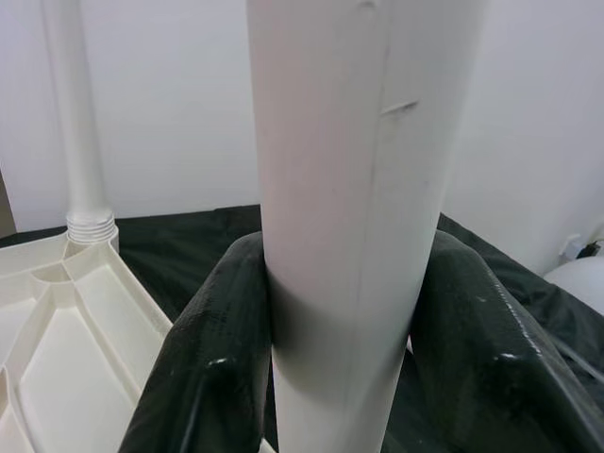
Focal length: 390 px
Looking at this photo, what's the depth of pixel x=15, y=265?

34.5 centimetres

What distance separates pixel x=344, y=240 from the camera?

6.1 centimetres

Report the depth value at pixel x=21, y=424.

26.8 centimetres

In this picture, how far from the camera is pixel x=62, y=83?

37.4 centimetres

